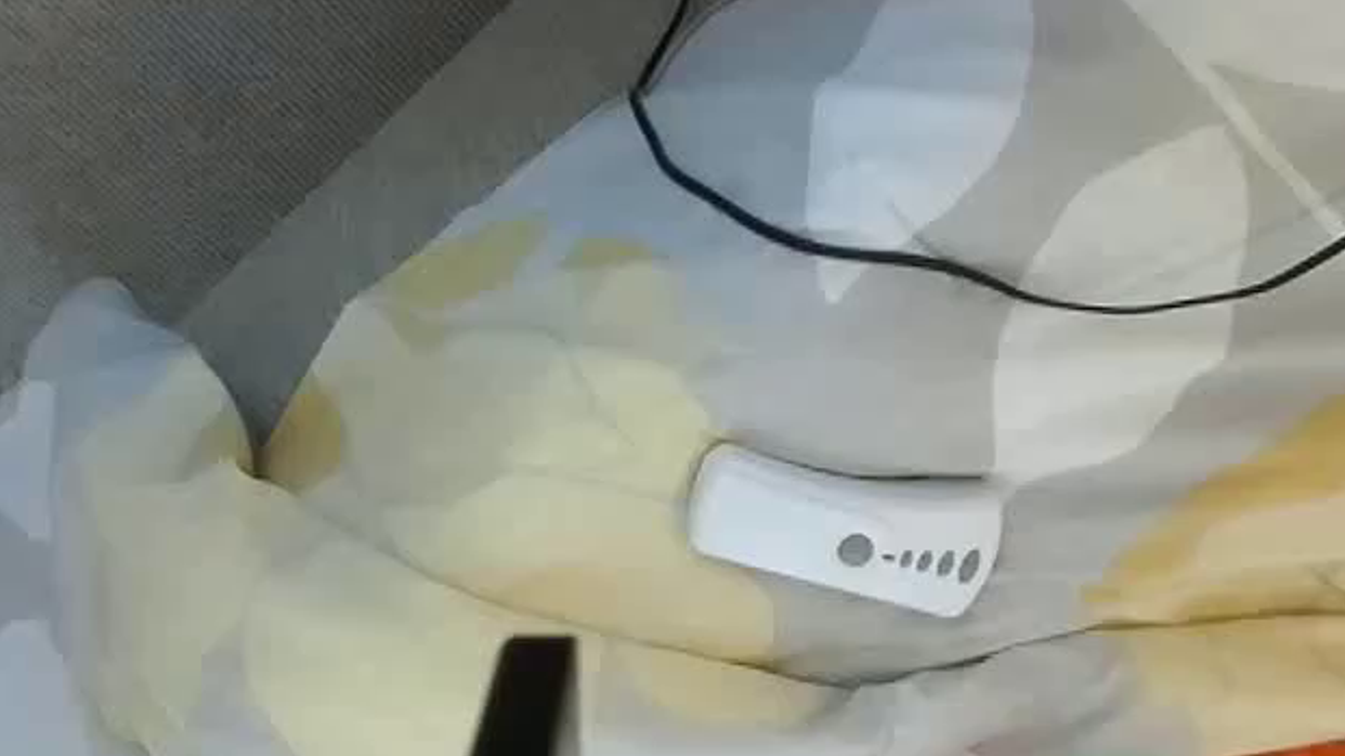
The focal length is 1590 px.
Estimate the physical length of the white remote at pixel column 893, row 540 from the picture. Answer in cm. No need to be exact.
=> 13
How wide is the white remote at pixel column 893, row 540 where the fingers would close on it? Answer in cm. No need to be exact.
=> 5
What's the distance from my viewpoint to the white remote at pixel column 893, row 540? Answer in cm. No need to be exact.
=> 66
